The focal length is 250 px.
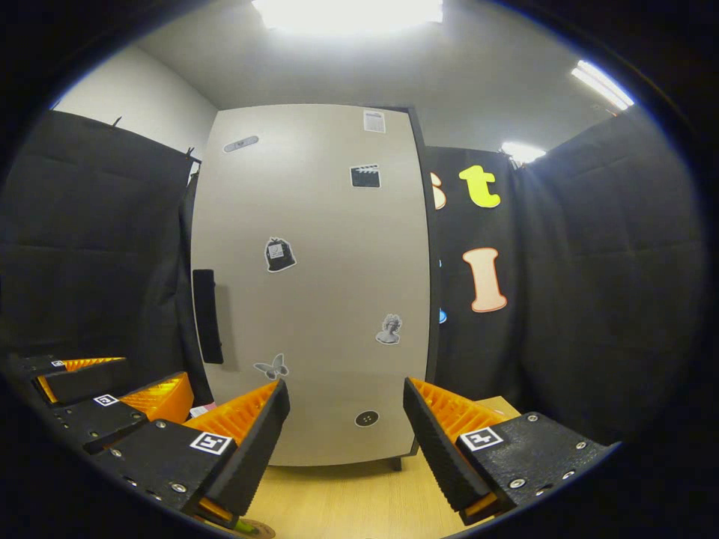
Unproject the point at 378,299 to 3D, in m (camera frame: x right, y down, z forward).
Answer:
(0.027, 0.048, 0.334)

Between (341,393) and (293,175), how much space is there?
0.372 metres

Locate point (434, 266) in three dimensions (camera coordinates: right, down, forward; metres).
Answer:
(0.114, -0.005, 0.354)

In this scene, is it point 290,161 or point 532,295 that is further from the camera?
point 532,295

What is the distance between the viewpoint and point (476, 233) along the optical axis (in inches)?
37.74

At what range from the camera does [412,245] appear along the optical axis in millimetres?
349

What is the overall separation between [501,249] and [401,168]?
0.810 meters

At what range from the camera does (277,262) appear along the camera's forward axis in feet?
1.000

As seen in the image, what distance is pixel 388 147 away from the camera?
0.354 m

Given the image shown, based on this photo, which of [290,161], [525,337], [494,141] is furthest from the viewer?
[494,141]

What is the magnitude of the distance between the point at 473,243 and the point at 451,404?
0.978 m

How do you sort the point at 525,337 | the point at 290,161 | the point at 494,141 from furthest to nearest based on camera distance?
the point at 494,141
the point at 525,337
the point at 290,161

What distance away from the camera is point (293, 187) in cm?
31.5

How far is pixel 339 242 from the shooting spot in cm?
32.7

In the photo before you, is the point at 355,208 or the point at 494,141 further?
the point at 494,141

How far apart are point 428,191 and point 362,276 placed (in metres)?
0.191

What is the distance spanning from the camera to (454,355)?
831 millimetres

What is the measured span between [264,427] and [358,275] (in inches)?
10.36

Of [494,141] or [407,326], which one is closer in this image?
[407,326]

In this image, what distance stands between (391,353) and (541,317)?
848 millimetres

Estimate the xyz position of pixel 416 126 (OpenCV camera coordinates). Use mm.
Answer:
(112, -302, 365)

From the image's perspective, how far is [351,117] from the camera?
345 millimetres

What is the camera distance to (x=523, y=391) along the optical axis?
2.498ft
